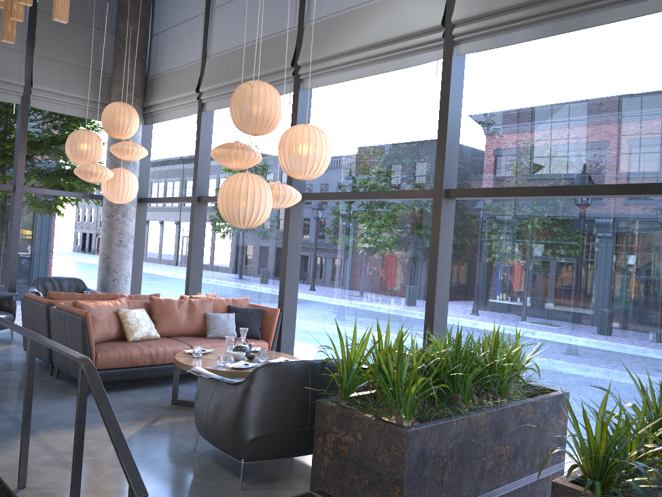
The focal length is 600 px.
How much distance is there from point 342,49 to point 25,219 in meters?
13.6

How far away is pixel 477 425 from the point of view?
3534mm

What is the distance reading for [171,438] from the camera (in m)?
4.34

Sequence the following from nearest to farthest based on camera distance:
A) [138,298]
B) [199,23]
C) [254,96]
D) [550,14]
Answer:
[550,14]
[254,96]
[138,298]
[199,23]

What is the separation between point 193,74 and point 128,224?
2.51m

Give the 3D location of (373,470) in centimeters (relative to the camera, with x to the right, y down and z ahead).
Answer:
(23, 119, 324)

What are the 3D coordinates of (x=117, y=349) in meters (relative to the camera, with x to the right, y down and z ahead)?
(-1.95, 0.92, 5.50)

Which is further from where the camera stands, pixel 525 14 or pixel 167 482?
pixel 525 14

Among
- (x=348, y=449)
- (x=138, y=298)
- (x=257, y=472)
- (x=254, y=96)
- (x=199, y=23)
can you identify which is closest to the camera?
(x=348, y=449)

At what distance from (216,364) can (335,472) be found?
6.03 feet

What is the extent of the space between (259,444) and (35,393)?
2.76 meters

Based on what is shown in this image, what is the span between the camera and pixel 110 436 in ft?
8.18

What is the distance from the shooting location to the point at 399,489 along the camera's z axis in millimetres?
3108

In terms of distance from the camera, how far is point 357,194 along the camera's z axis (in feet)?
19.9

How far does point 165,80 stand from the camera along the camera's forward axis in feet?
29.7

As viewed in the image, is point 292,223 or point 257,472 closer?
point 257,472

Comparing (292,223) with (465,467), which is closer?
(465,467)

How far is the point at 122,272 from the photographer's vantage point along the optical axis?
9222mm

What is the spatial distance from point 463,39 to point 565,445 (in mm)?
3362

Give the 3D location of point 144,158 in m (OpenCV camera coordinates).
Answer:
(-2.99, -1.44, 9.63)

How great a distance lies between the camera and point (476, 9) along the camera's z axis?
16.5 ft

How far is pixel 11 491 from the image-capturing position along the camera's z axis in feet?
10.8

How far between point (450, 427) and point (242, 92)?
10.7 ft
